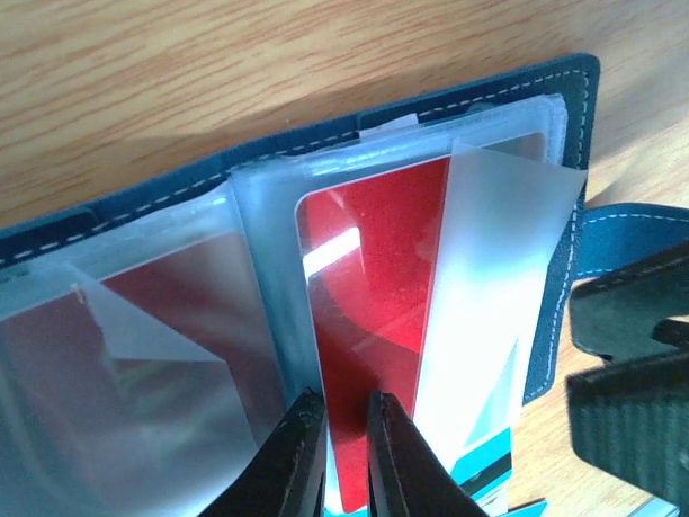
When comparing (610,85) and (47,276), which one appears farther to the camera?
(610,85)

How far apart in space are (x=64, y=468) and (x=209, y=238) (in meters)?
0.051

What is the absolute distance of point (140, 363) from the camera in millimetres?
76

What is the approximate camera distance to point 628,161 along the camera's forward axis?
0.116 meters

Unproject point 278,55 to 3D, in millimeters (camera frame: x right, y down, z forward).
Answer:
(-10, -31, 68)

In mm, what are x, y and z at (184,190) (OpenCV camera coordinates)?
(-25, -11, 69)

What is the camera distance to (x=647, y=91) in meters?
0.107

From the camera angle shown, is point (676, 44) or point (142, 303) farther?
point (676, 44)

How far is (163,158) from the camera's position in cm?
6.7

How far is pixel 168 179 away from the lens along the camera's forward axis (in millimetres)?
68

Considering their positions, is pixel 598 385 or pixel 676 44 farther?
pixel 676 44

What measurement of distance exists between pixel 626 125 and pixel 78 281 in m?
0.125

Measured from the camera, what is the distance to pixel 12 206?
6.2 centimetres

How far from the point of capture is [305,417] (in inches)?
3.12

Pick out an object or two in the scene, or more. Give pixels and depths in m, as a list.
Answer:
- frosted sleeve [494, 252]: 0.097 m
- red card [370, 276]: 0.083 m

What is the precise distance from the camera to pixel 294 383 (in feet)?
0.296

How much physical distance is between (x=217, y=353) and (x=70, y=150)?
0.041m

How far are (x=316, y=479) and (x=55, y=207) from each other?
0.062 metres
